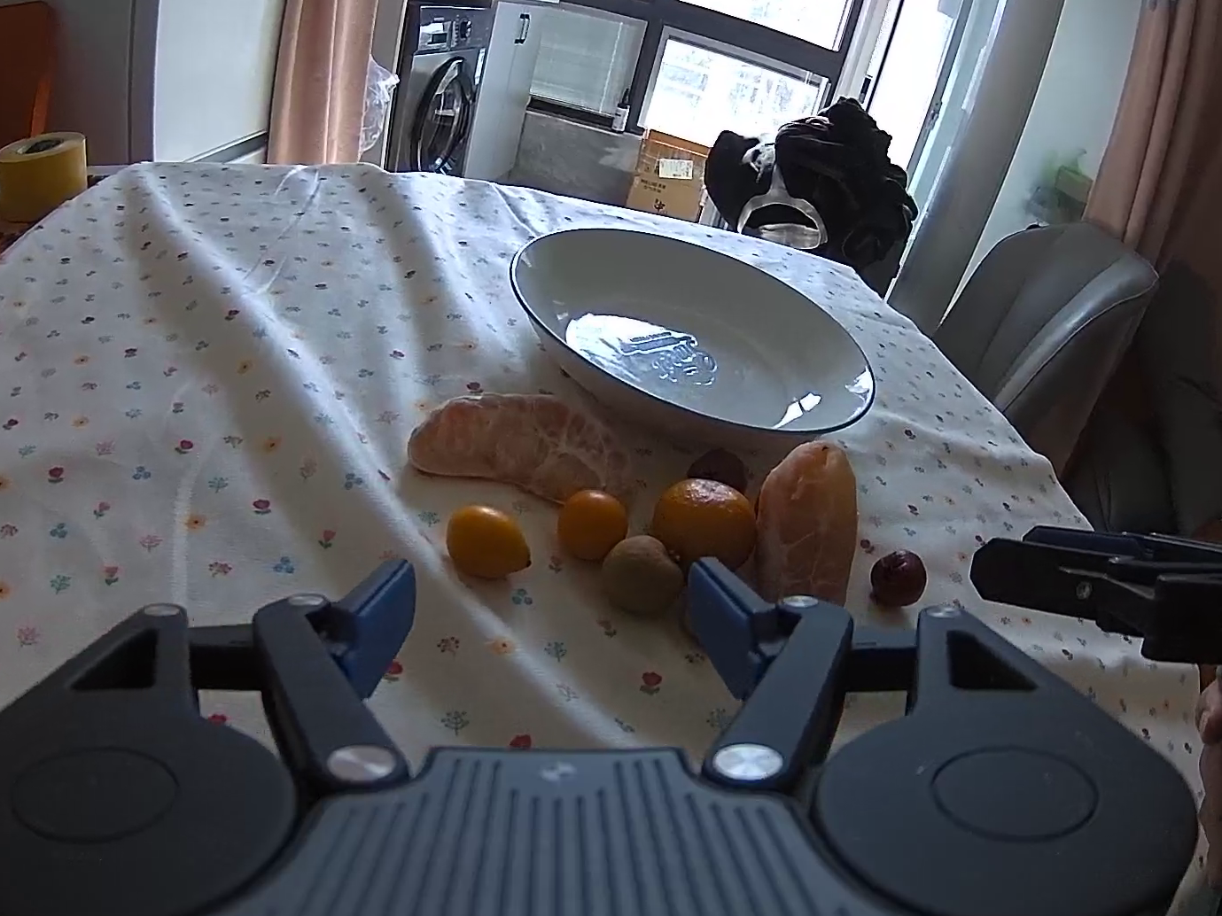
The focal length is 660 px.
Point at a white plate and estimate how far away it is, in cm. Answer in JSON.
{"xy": [697, 345], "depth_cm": 38.4}
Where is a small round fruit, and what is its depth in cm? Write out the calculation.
Location: (486, 544)
Endpoints: (469, 506), (500, 577)
Apparent size = sqrt((500 - 469)^2 + (577 - 506)^2) = 77 px
Actual size: about 2.6 cm
Depth = focal length * actual size / apparent size = 660 * 2.6 / 77 = 22.3 cm
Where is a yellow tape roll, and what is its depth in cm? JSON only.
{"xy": [38, 172], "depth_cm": 35.0}
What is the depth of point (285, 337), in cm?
29.7
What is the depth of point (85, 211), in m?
0.360
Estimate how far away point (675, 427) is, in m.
0.277
